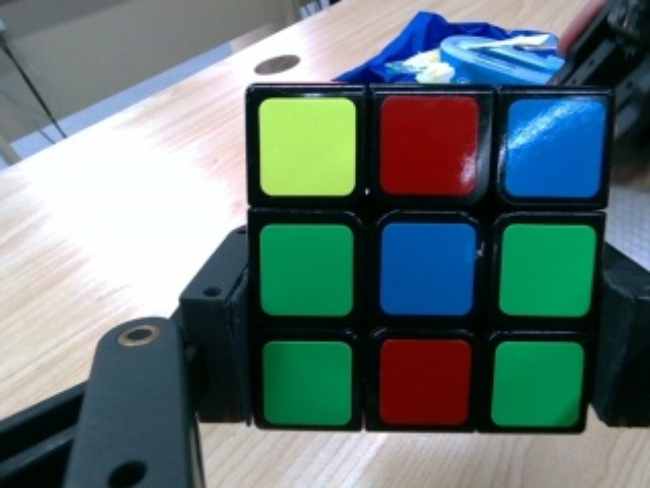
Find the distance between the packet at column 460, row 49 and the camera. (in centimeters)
29
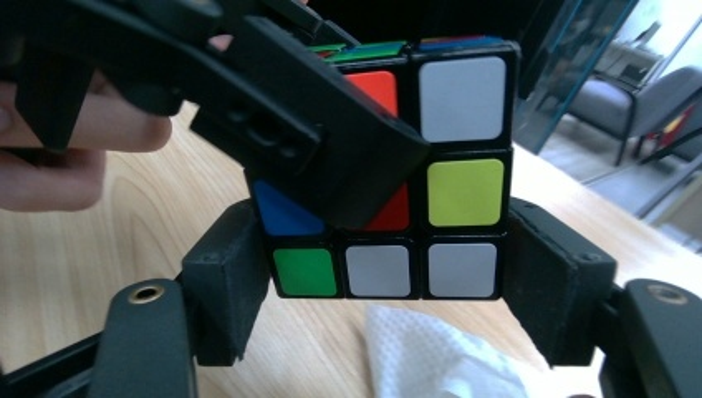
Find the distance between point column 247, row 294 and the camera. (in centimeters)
8
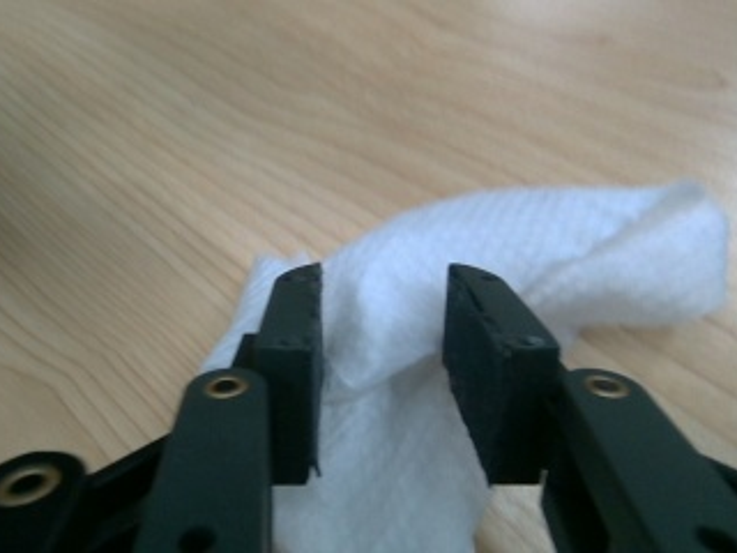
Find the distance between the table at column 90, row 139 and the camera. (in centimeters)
17
